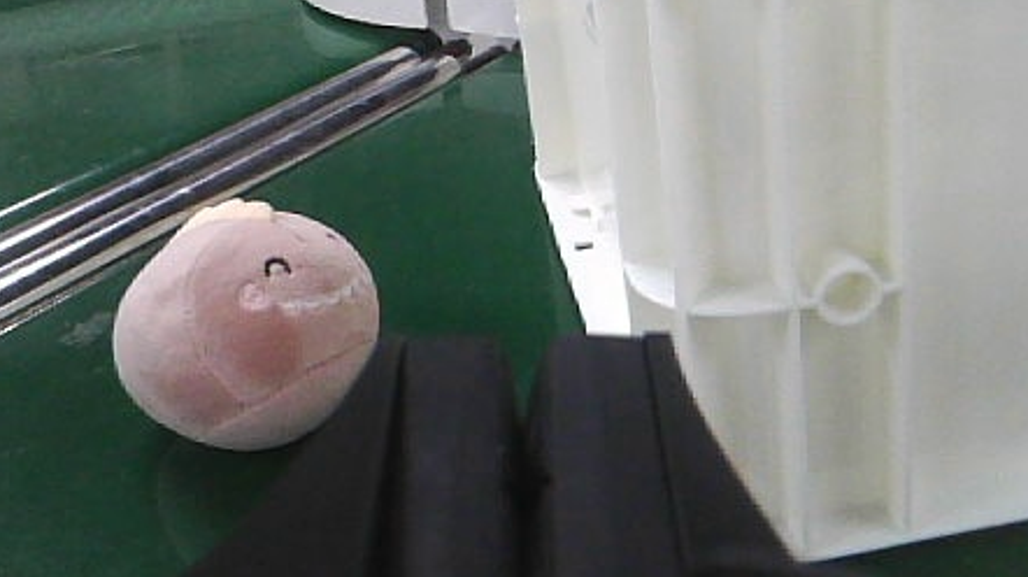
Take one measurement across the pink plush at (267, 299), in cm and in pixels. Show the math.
Actual span: about 8.0 cm
Edges: (170, 429), (324, 225)
Span in the image = sqrt((324 - 170)^2 + (429 - 225)^2) = 256 px
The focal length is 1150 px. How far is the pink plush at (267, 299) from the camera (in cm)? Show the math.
Distance from the camera = focal length * actual span / span in the image = 1150 * 8.0 / 256 = 35.9 cm
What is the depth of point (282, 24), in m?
0.860
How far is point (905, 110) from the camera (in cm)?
26.5
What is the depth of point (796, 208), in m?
0.282
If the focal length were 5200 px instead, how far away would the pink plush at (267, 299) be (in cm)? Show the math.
Distance from the camera = focal length * actual span / span in the image = 5200 * 8.0 / 256 = 162.5 cm
